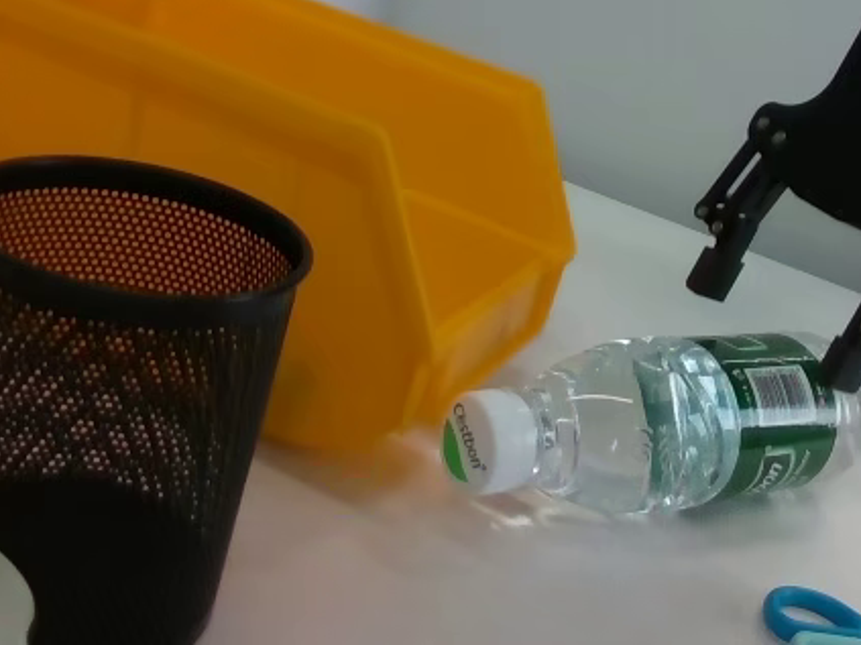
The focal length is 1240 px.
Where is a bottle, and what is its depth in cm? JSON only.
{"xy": [656, 428], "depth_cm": 41.7}
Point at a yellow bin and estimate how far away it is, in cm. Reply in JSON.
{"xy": [222, 137], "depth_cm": 38.8}
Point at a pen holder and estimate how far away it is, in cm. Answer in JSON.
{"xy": [98, 381], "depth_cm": 27.1}
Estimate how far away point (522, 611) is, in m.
0.373
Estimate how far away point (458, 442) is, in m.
0.392
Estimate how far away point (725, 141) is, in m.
0.844
